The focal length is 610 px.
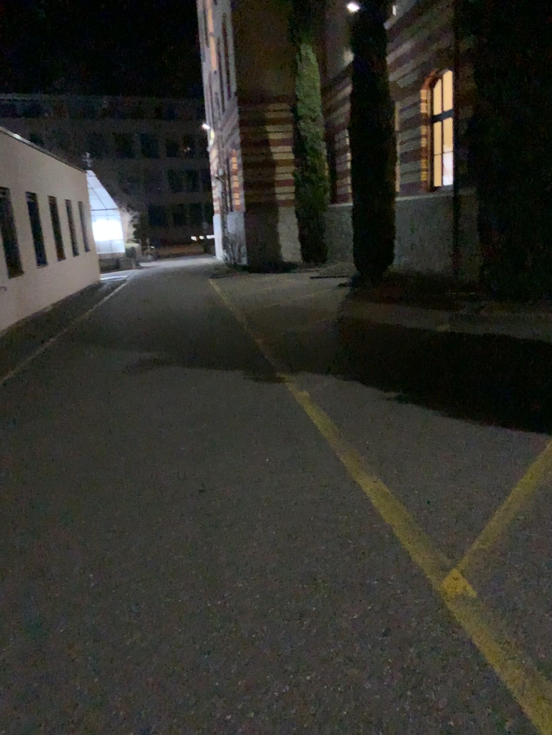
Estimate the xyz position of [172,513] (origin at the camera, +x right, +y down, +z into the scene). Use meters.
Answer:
(-0.57, 0.86, 3.39)

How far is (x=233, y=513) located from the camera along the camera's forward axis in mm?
3320

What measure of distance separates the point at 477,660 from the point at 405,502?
4.04ft

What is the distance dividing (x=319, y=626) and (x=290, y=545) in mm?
619

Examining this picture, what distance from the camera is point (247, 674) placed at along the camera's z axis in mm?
2125

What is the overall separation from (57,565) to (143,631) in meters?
0.77

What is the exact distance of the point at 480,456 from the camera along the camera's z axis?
3.78 meters

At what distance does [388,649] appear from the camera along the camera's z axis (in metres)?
2.19

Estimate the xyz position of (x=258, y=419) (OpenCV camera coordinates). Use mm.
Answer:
(-128, 478, 4883)

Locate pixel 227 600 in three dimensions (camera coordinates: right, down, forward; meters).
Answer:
(-0.20, 1.01, 2.56)

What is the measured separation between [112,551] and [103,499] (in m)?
0.66

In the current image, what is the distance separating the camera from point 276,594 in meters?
2.57

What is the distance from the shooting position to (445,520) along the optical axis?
305 centimetres

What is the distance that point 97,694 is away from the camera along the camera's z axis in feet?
6.87

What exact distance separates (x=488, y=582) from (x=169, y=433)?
2807 mm

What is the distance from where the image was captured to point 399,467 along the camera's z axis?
12.2 feet

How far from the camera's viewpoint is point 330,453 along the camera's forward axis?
4055mm
